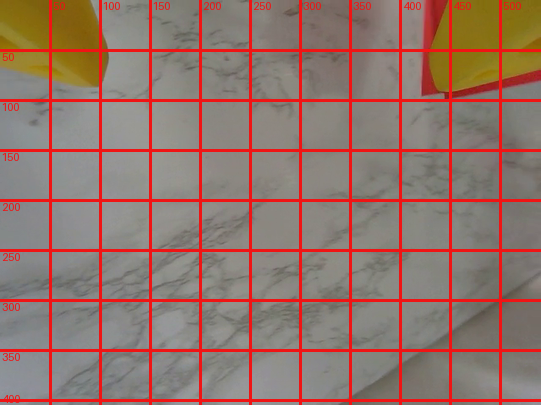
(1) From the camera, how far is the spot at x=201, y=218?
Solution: 21.7 centimetres.
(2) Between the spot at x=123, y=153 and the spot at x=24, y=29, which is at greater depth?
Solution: The spot at x=123, y=153.
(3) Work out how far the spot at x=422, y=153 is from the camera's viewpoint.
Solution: 30.9 centimetres.
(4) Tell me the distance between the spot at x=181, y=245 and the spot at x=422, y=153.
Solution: 23.1 centimetres.
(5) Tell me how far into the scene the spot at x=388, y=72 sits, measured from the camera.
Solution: 25.7 centimetres.
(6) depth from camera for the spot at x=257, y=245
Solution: 24.7 centimetres.
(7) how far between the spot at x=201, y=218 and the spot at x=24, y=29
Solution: 16.0 centimetres.
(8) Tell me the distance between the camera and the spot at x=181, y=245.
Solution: 21.6 centimetres.
